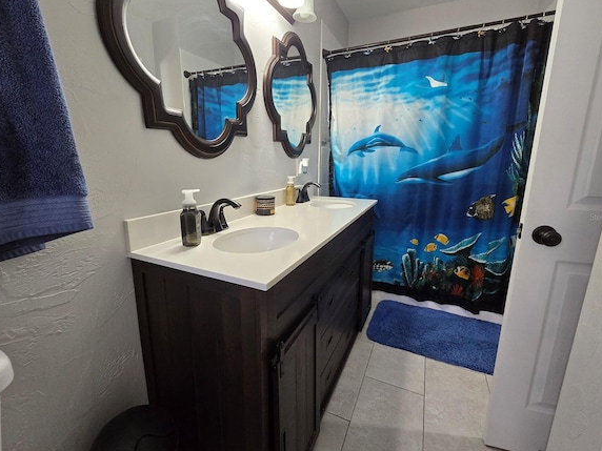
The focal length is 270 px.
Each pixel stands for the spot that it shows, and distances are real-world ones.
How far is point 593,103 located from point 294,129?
132 centimetres

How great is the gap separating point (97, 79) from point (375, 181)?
6.03ft

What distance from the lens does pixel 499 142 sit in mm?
1797

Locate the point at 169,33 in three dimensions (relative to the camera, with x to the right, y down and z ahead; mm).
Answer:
(-456, -670, 904)

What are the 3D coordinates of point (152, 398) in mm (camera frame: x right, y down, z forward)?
(-535, 619, 975)

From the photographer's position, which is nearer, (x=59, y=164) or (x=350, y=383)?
(x=59, y=164)

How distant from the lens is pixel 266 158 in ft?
4.84

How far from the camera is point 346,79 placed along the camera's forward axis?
80.7 inches

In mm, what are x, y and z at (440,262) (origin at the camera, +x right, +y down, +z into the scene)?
(1061, 277, 2124)

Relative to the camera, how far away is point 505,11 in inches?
81.2

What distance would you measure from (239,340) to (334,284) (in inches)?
22.4

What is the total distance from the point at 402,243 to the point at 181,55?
6.24 feet

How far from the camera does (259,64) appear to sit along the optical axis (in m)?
1.34

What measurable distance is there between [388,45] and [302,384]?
84.4 inches

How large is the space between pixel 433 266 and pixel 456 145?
906 mm

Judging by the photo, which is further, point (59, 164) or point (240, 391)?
point (240, 391)

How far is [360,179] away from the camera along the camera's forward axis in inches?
85.9

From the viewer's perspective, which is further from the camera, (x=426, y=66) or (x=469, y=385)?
(x=426, y=66)

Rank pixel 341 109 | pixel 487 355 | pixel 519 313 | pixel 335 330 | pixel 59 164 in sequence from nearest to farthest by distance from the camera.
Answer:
pixel 59 164 < pixel 519 313 < pixel 335 330 < pixel 487 355 < pixel 341 109

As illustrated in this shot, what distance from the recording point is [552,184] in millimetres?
911

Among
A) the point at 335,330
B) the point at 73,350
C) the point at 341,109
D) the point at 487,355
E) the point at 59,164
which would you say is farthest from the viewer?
the point at 341,109

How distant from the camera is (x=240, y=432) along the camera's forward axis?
81 cm

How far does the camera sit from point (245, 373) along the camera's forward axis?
750 millimetres
